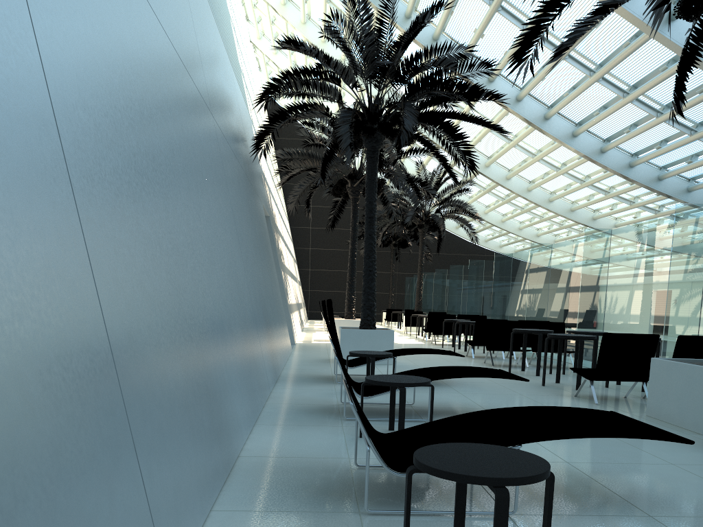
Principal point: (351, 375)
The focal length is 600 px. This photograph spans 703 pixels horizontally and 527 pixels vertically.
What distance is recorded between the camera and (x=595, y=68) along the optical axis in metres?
14.4

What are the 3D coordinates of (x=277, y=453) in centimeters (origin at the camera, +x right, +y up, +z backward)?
(-55, -59, -445)

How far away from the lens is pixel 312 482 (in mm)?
3777

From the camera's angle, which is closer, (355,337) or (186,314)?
(186,314)

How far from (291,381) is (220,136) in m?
3.29

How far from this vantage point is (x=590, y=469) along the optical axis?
431 centimetres

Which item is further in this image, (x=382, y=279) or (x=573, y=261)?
(x=382, y=279)

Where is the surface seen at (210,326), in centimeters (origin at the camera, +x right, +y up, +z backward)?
(-99, 34, -422)

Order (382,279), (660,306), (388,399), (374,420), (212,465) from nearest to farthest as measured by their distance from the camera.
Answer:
(212,465), (374,420), (388,399), (660,306), (382,279)

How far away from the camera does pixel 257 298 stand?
7965mm

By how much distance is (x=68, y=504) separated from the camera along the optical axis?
5.39ft

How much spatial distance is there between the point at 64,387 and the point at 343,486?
221 cm

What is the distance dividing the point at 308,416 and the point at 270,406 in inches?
26.3

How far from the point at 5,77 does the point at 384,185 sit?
56.4 feet

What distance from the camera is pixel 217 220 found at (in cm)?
559

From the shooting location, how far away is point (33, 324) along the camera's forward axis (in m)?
1.64

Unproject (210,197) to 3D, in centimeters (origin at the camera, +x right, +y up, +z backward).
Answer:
(-128, 160, -543)

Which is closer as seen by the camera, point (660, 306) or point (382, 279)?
point (660, 306)

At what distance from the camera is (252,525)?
3034 mm

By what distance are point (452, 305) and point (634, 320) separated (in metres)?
12.5

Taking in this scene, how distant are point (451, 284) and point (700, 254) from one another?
14203 mm

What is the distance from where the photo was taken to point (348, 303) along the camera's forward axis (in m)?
17.3

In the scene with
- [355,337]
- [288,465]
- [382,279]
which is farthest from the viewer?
[382,279]
